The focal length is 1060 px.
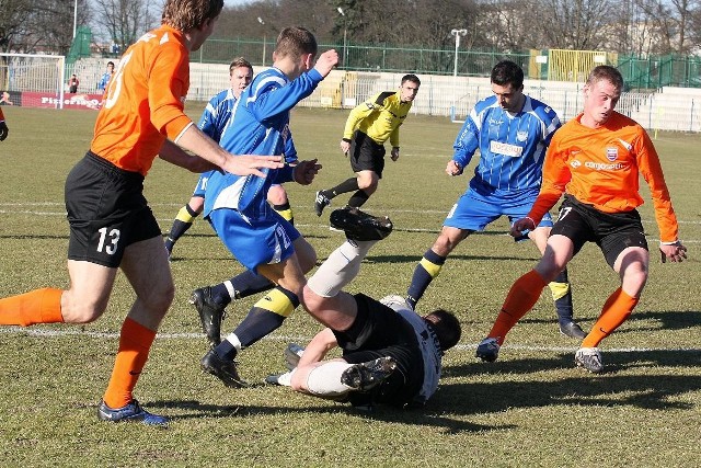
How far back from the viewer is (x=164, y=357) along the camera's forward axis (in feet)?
20.4

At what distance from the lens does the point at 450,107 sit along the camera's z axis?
51531 millimetres

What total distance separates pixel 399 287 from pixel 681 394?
3572 millimetres

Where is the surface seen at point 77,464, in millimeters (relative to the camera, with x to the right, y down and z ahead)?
(-1093, 920, 4230)

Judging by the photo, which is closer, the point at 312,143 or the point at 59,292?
the point at 59,292

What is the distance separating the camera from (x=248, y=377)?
5871 millimetres

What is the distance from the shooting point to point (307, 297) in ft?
16.6

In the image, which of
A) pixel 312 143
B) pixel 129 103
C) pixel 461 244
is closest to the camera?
pixel 129 103

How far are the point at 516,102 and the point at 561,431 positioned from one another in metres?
3.60

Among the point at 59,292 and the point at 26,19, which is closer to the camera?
the point at 59,292

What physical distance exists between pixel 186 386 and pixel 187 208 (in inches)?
186

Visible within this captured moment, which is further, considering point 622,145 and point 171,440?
point 622,145

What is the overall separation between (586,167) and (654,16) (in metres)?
59.8

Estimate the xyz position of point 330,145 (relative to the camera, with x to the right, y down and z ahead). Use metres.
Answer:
(-0.55, -2.41, 28.78)

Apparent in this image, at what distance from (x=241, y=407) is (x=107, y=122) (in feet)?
5.08

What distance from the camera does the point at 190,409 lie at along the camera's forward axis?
515 centimetres

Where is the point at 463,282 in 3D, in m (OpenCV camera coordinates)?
(1.03, 0.44, 9.59)

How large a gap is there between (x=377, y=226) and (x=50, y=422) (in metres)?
1.72

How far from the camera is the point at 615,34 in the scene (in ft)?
218

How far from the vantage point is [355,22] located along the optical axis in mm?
68750

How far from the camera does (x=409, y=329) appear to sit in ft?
17.4

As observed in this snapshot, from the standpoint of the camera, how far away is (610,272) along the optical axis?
1059 centimetres

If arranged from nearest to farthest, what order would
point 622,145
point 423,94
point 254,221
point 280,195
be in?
point 254,221 < point 622,145 < point 280,195 < point 423,94
